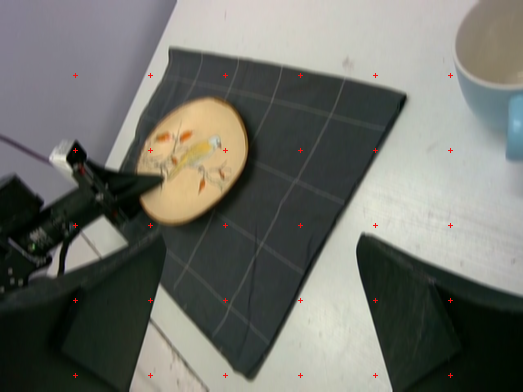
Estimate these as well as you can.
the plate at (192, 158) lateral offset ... Left: 10.3 cm.
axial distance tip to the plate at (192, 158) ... 28.0 cm.
